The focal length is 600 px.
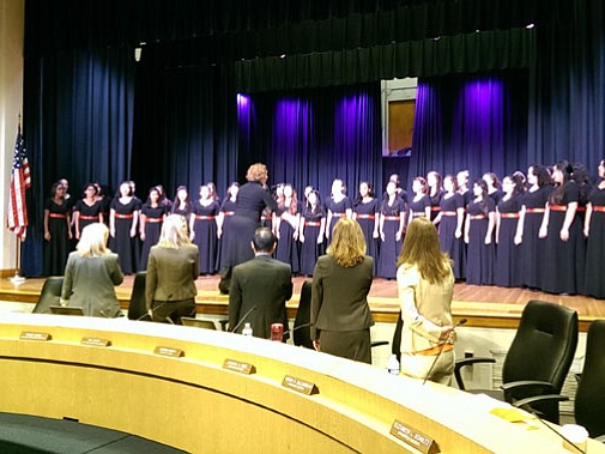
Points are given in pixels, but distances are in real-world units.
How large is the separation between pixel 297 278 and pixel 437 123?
3.78 m

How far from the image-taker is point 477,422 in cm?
142

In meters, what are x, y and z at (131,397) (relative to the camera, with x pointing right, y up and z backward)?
(-0.66, -0.65, -2.34)

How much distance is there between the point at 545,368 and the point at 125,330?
1931 mm

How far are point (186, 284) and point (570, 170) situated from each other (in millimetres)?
4806

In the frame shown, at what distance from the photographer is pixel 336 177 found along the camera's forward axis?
1192cm

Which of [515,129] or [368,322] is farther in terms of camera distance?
[515,129]

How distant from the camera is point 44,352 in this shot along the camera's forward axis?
2.52 metres

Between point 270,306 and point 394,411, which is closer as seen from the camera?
point 394,411

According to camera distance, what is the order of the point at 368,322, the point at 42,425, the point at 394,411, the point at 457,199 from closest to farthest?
the point at 394,411 < the point at 42,425 < the point at 368,322 < the point at 457,199

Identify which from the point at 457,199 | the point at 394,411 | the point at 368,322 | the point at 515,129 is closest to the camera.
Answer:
the point at 394,411

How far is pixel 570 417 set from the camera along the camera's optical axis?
4095 millimetres

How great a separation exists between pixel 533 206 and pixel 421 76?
390cm

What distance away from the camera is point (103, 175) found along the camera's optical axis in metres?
10.5

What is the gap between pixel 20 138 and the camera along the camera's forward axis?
29.0 ft

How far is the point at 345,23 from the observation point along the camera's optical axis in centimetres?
849

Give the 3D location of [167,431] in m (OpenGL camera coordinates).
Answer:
(-0.50, -0.75, -2.23)

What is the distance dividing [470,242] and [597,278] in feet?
7.01

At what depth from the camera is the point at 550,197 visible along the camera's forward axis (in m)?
6.97

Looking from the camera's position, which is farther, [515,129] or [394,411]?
[515,129]

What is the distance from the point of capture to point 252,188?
606cm

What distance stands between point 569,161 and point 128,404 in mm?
6949

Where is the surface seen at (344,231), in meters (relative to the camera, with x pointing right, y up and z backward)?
(0.25, -0.03, -3.53)
